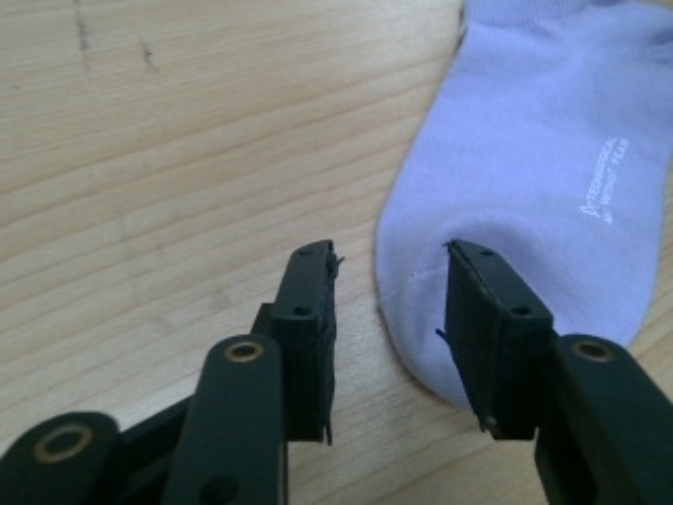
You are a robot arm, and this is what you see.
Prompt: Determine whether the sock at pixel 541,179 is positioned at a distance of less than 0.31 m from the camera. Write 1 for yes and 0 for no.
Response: 1

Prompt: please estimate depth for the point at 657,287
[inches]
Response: Depth: 5.4 in.

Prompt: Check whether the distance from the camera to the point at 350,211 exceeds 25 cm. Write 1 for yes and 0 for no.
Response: 0

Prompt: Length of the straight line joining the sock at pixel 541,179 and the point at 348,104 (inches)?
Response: I'd say 2.8 in.

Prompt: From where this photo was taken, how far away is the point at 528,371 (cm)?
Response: It's 7.3 cm away.

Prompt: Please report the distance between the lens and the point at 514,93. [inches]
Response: Looks like 6.4 in.

